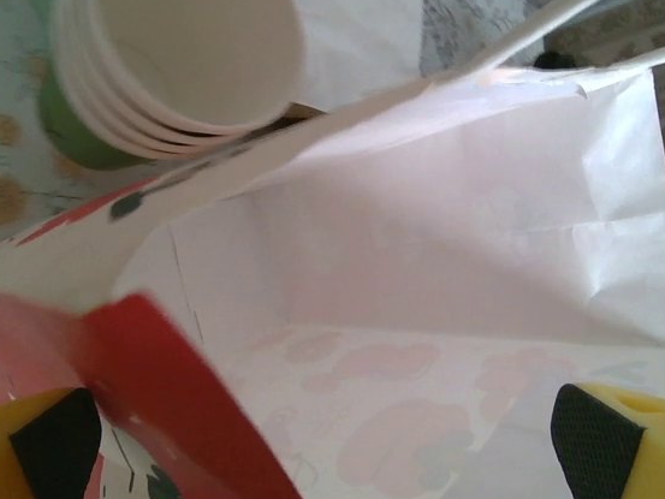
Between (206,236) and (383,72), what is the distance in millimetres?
206

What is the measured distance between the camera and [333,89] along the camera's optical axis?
35.1cm

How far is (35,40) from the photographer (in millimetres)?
264

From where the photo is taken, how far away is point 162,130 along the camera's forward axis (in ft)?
0.567

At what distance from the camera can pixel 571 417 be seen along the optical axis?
9.0 centimetres

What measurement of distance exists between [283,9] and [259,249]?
7.57 inches

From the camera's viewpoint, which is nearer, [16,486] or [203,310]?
[16,486]

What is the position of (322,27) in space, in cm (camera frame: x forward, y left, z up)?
(36.2, 0.8, 17.5)

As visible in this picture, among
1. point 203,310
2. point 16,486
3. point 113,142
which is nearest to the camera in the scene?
point 16,486

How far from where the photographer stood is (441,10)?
555mm

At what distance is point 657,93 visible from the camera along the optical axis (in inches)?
27.22

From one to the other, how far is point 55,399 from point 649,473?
9.7 cm

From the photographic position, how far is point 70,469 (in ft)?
0.280

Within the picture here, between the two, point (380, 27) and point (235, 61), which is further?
point (380, 27)

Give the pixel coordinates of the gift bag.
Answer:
[468,248]

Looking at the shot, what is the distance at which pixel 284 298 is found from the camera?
36.4 centimetres

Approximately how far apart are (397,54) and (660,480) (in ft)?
1.320

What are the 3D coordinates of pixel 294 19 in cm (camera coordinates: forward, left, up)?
(19.6, 1.6, 9.8)
